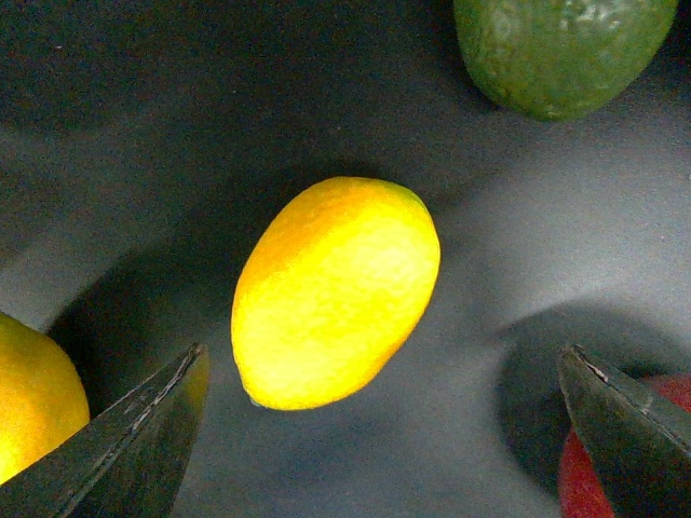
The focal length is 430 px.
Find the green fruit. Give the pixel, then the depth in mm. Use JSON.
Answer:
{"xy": [563, 49], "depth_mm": 105}

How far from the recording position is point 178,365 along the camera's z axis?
0.288ft

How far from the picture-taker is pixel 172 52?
17.7cm

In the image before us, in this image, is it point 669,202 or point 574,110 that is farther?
point 669,202

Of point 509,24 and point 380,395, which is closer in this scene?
point 509,24

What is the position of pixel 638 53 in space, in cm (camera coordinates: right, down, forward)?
(7.3, -5.2, 10.6)

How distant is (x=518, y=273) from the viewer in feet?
0.52

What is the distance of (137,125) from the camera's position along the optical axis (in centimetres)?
18.3

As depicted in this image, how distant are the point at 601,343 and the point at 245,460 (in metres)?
0.15

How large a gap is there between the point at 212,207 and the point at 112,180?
0.05m

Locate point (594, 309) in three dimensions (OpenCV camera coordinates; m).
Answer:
(0.090, 0.016, 0.154)

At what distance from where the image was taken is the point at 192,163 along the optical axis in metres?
0.18

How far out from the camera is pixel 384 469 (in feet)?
0.58

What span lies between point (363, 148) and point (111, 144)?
110 millimetres

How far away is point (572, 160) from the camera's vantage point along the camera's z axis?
15.5cm

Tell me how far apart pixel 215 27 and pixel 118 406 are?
15.5 cm

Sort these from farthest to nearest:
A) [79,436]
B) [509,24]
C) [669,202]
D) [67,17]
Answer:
[67,17], [669,202], [509,24], [79,436]

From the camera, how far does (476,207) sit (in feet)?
0.53
